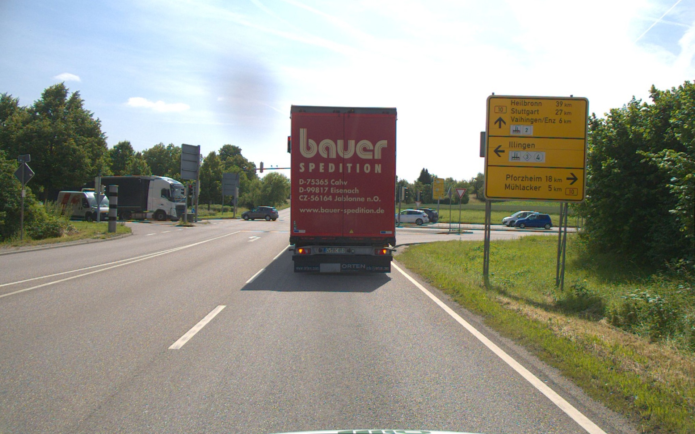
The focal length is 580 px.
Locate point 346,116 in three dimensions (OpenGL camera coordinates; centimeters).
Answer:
(-16, 220, -1391)

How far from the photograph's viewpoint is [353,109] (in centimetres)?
1448

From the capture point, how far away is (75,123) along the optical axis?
43.3 m

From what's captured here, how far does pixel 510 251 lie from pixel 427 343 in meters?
16.4

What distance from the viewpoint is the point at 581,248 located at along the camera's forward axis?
2153cm

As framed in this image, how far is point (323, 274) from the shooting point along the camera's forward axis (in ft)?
46.5

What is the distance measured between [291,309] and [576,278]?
9017 millimetres

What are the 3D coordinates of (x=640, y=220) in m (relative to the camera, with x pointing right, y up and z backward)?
(7.76, -0.17, -15.77)

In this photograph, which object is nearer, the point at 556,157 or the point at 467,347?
the point at 467,347

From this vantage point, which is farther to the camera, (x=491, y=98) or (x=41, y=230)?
(x=41, y=230)

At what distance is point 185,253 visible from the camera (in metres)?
20.1

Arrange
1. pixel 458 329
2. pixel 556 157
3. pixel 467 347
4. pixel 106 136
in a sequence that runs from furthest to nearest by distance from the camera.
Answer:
pixel 106 136 → pixel 556 157 → pixel 458 329 → pixel 467 347

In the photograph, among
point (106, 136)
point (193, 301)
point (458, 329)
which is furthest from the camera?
point (106, 136)

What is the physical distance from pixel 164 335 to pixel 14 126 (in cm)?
4066

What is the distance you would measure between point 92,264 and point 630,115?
15.2m

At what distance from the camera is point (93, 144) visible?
44.1 metres

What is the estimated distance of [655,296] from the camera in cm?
1004

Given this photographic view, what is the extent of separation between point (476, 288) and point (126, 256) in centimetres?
1192

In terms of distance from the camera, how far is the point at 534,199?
14.7 metres

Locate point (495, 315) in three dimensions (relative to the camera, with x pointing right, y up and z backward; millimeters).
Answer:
(2137, -1455, -8755)

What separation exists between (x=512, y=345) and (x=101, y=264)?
12.5 meters

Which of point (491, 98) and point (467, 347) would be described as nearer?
point (467, 347)

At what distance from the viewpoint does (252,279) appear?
13.1m
